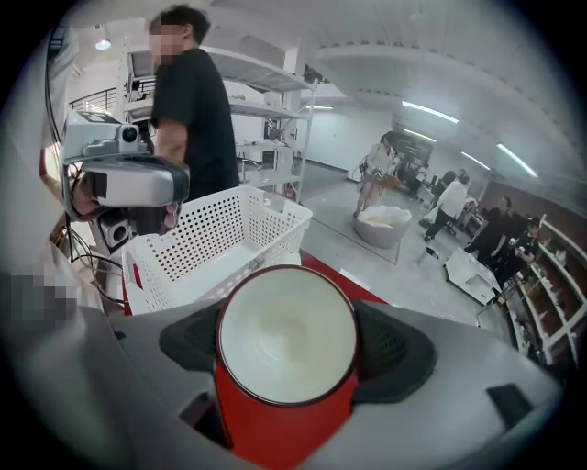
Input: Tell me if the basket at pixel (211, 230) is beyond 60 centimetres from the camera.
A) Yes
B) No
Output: B
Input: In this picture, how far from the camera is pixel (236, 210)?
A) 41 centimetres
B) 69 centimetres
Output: A
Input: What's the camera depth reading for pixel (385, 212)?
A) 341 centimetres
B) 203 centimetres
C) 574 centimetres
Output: B
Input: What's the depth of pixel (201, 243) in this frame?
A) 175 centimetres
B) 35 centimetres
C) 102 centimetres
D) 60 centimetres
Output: B
